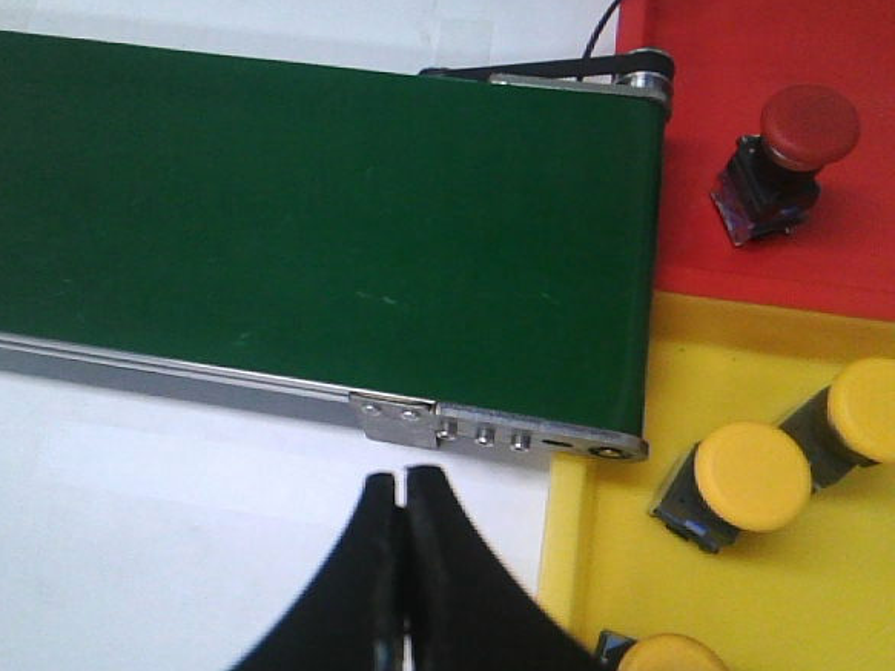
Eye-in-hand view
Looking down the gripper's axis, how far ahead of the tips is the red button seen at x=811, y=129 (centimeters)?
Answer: Approx. 22.0 centimeters
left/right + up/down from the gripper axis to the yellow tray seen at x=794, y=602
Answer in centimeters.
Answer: Right: 15.9 centimeters / down: 14.7 centimeters
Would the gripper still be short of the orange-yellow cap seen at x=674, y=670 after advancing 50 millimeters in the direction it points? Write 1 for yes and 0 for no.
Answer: 1
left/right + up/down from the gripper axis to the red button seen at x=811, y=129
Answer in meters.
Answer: Right: 0.162 meters / up: 0.036 meters
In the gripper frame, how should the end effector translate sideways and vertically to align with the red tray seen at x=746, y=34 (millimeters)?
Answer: Right: 185 millimeters / up: 72 millimeters
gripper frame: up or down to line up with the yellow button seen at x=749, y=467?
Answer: Down
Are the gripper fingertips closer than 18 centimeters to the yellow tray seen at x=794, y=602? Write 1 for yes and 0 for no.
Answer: 0
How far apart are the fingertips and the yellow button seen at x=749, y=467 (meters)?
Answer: Approx. 0.190 meters
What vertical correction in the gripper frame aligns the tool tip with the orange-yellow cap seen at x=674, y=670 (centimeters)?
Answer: Down: 11.7 centimeters
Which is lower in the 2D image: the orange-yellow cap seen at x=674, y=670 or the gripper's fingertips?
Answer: The orange-yellow cap seen at x=674, y=670
